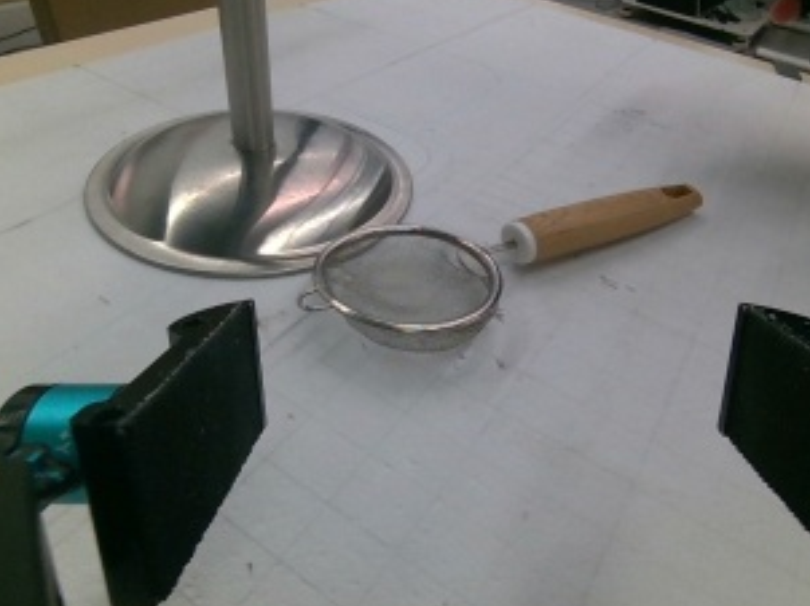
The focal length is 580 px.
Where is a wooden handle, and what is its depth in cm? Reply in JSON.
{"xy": [591, 223], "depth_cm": 25.7}
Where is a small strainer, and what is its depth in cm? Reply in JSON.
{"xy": [409, 280], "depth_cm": 24.1}
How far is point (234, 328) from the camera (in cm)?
9.1
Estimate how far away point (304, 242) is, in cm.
24.6
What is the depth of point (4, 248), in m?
0.227
